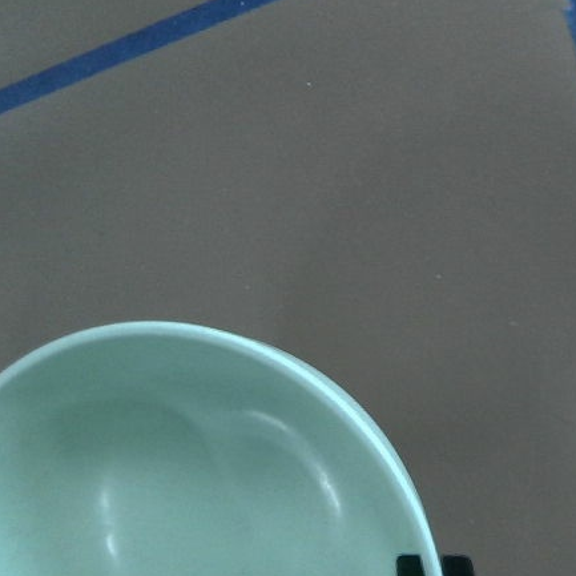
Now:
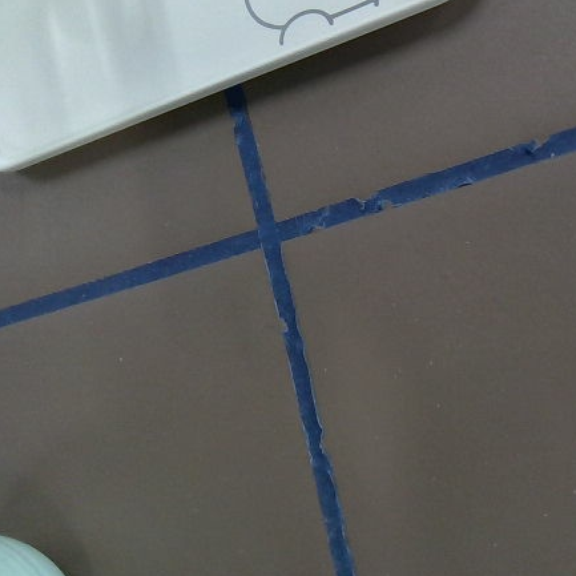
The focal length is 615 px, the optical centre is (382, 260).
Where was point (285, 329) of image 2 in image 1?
[569, 6]
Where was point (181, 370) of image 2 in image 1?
[406, 86]
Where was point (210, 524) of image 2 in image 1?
[463, 293]
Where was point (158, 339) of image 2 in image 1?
[367, 48]
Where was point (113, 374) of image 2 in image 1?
[298, 107]
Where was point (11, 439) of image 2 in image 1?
[139, 221]
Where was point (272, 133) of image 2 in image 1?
out of view
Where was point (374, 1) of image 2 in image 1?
out of view
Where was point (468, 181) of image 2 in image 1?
out of view
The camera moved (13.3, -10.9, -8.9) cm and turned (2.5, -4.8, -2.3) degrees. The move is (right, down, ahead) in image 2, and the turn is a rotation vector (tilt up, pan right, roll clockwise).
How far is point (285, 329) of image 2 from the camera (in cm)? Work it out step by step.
Same point in image 1: (569, 6)
Lens distortion: small
Without the rotation = (569, 6) rotated by (-2.5, 4.8, 2.3) degrees = (633, 39)
Parallax in x = 633 − 285 = 348 px
Pixels from centre = 633 − 382 = 251 px
Depth = (focal length × move right − pixels from centre × move ahead) ÷ parallax = (615 × 13.3 − 251 × (-8.9)) ÷ 348 = (8179.5 − (-2233.9)) ÷ 348 = 10413.4 ÷ 348 = 29.9 cm
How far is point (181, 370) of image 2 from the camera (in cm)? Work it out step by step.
Same point in image 1: (406, 86)
Lens distortion: small
Without the rotation = (406, 86) rotated by (-2.5, 4.8, 2.3) degrees = (464, 116)
Parallax in x = 464 − 181 = 283 px
Pixels from centre = 464 − 382 = 82 px
Depth = (focal length × move right − pixels from centre × move ahead) ÷ parallax = (615 × 13.3 − 82 × (-8.9)) ÷ 283 = (8179.5 − (-729.8)) ÷ 283 = 8909.3 ÷ 283 = 31.5 cm
